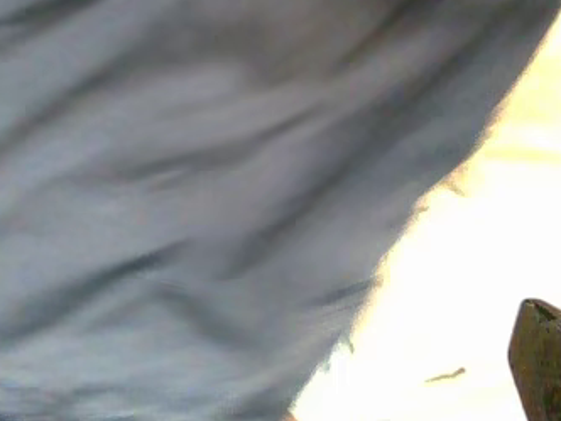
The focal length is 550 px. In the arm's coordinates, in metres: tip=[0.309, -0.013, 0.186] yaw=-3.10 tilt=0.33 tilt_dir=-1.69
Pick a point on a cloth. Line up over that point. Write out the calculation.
Cloth: at (103, 75)
Where the gripper would land: (218, 179)
Gap right in the image: about -0.056 m
Gap up in the image: about 0.051 m
Image right, in the arm's axes = (cos(yaw), sin(yaw)) = (cos(-3.10), sin(-3.10)) = (-0.999, -0.042)
Image up, in the arm's axes = (-sin(yaw), cos(yaw)) = (0.042, -0.999)
Move = gap right * image right + gap up * image up = -0.056 * (-0.999, -0.042) + 0.051 * (0.042, -0.999) = (0.058, -0.049) m
Target = tip + move = (0.309, -0.013) + (0.058, -0.049) = (0.367, -0.062) m
Distance to move = sqrt(0.058^2 + (-0.049)^2) = 0.076 m
Lined up before the move (within 0.02 m)? 0.076 >= 0.02, so no
